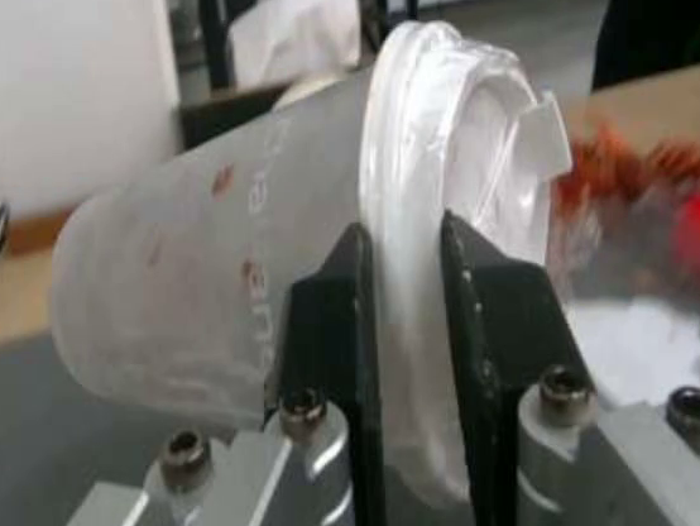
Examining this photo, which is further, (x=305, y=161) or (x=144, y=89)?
(x=144, y=89)

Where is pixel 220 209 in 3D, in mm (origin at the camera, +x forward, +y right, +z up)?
(169, -36, 11)

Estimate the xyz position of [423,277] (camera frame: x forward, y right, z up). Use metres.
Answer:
(0.131, 0.016, -0.002)

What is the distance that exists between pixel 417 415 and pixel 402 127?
48mm

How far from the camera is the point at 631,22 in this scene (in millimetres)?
1785

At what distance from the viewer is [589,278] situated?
0.28 metres

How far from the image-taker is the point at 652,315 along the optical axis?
0.24m

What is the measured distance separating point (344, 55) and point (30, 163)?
0.952 feet

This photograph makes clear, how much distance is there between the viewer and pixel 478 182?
6.28 inches

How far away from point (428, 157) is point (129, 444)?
186 millimetres

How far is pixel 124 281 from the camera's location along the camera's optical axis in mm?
204

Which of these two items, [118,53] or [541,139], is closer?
[541,139]

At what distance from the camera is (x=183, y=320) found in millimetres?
182

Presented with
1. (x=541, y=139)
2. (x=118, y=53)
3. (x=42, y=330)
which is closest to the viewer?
(x=541, y=139)

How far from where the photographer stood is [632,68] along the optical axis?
179.7 centimetres

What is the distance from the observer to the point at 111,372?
218 millimetres

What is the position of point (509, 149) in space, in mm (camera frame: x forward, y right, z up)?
(167, 44, 23)

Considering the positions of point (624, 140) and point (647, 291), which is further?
point (624, 140)

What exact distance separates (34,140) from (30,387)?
10.71 inches

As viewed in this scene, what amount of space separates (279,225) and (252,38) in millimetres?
444

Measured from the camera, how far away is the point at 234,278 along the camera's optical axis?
0.16 m

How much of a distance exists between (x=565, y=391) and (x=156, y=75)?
1.725 feet

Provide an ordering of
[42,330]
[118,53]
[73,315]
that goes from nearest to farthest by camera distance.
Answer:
[73,315], [42,330], [118,53]
